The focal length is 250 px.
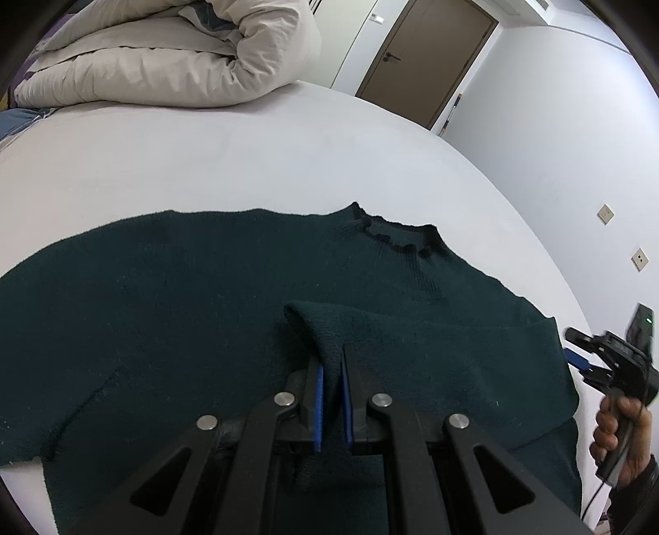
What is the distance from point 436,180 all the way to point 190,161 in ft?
1.490

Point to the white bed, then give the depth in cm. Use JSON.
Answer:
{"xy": [205, 164], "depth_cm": 22.5}

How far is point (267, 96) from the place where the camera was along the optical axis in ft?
1.536

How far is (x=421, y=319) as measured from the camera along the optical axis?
0.197 meters

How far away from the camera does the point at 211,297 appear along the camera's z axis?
13.6 centimetres

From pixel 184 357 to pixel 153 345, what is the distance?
0.019 meters

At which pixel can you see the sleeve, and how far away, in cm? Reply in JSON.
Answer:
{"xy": [325, 333], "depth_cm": 13.1}

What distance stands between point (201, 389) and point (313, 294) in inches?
3.71

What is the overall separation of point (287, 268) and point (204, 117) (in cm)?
33.3

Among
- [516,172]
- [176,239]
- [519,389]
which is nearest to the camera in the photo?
[176,239]

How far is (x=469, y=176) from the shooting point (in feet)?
2.164

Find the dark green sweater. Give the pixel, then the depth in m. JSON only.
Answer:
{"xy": [185, 296], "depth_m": 0.128}

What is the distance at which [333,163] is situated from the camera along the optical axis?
0.320 m

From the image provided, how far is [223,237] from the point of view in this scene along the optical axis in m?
0.165

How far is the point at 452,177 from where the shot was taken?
21.67 inches

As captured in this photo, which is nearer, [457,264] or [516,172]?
[457,264]

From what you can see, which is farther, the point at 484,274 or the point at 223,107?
the point at 223,107

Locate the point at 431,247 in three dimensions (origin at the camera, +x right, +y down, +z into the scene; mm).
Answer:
(110, -40, 253)

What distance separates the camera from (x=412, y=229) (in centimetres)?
25.9

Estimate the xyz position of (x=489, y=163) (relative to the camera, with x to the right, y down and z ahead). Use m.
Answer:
(1.242, -0.944, 1.507)
